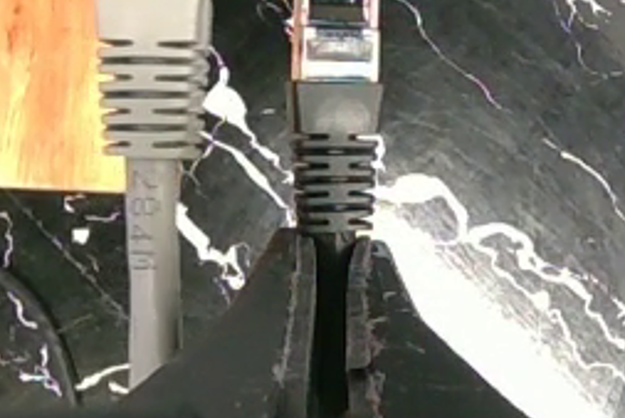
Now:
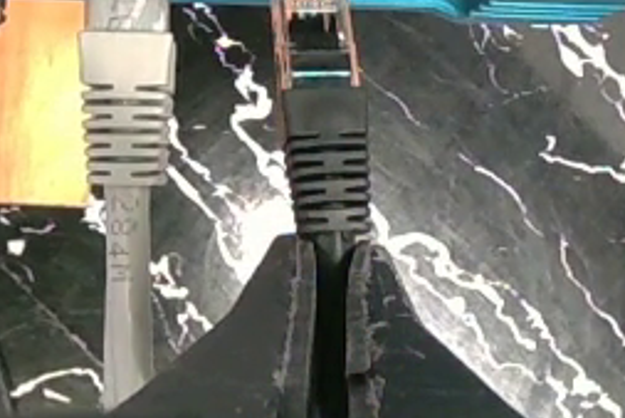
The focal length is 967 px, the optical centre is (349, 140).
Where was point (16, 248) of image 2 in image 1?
[80, 237]
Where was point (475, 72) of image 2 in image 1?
[561, 52]
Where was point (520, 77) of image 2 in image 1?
[609, 57]
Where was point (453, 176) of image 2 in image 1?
[537, 163]
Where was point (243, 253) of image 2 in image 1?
hidden
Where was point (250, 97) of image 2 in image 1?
hidden
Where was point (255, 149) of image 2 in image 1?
hidden
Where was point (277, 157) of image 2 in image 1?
hidden
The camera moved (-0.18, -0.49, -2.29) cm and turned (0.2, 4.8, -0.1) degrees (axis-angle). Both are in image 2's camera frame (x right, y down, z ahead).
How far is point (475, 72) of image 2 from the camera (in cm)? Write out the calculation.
Same point in image 1: (561, 52)
Lens distortion: small
Corrected for the turn = (561, 52) rotated by (-0.2, -4.8, 0.1) degrees = (478, 57)
Parallax in y = 57 - 72 = -15 px
Pixels from centre = 57 - 140 = -83 px
Depth = (focal length * move down - pixels from centre * move ahead) / parallax = (967 * (-0.49) - (-83) * (-2.29)) / (-15) = (-473.83 - 190.07) / (-15) = -663.9 / (-15) = 44.3 cm
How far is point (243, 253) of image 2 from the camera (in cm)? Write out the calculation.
Same point in image 1: hidden, so can't triangulate
Depth ≈ 42.2 cm
